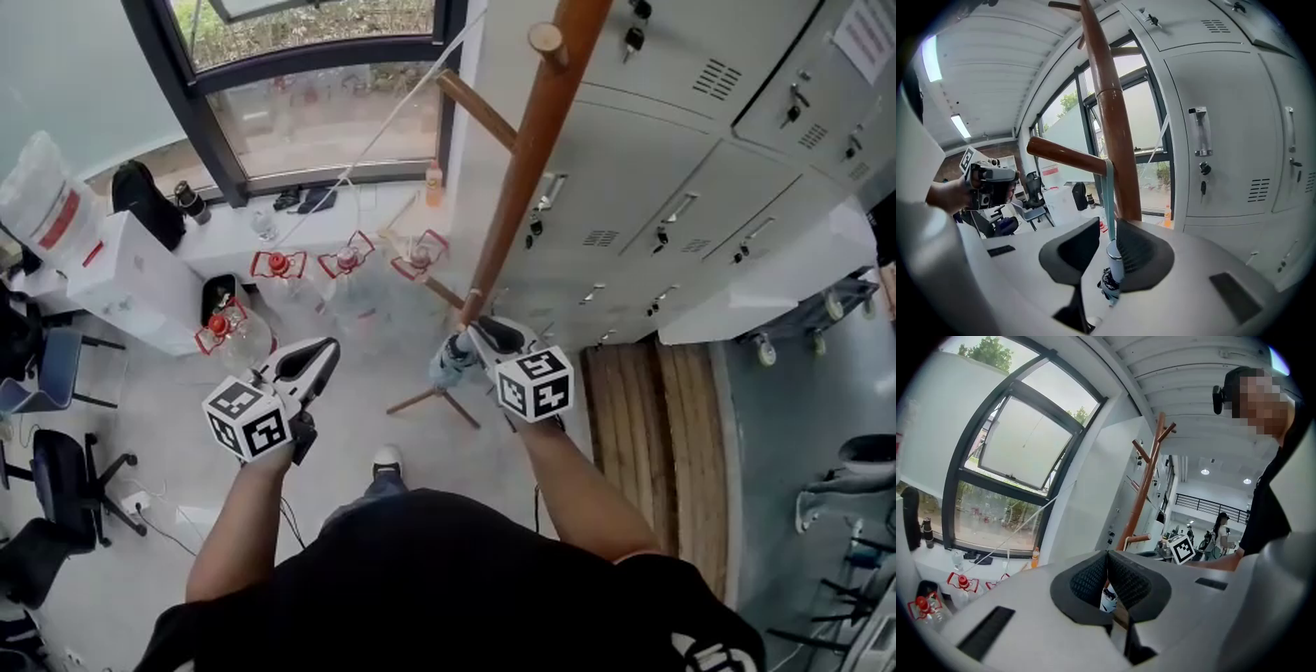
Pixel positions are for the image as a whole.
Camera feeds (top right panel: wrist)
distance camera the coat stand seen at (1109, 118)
around 0.101 meters

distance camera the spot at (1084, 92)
around 1.254 meters

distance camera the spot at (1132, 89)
around 0.953 meters

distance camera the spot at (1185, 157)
around 0.198 meters

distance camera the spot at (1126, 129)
around 0.104 meters

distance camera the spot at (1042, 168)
around 1.166 meters

